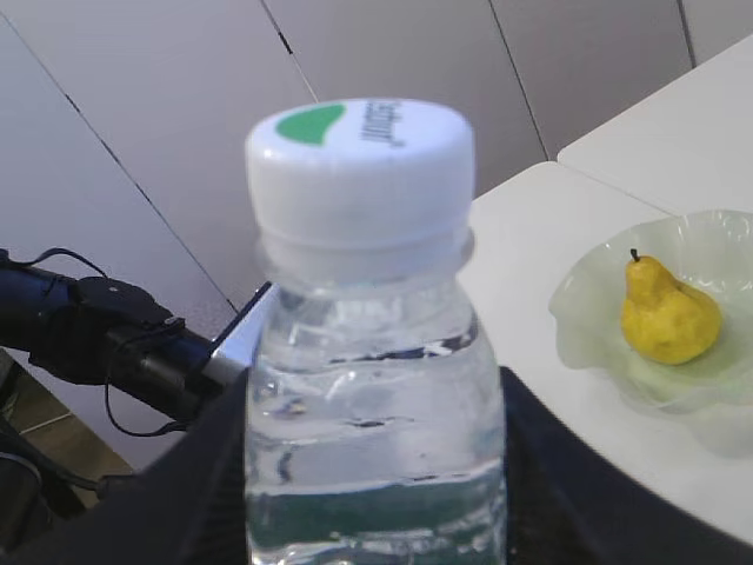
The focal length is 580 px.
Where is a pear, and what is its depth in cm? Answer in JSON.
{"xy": [671, 318], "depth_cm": 45.5}
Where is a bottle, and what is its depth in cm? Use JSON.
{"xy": [374, 434], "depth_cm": 8.1}
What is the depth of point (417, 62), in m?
1.18
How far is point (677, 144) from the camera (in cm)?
74.2
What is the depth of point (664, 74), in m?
1.36
